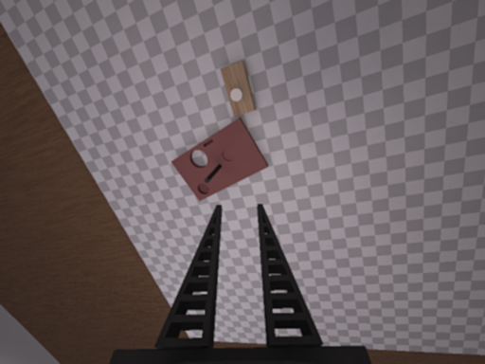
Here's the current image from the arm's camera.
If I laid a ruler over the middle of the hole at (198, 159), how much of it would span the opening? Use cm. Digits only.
4

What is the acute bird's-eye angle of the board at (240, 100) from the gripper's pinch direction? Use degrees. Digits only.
75

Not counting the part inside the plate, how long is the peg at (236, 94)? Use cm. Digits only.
1

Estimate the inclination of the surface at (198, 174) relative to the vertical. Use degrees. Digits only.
90

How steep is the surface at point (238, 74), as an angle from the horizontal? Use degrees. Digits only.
0

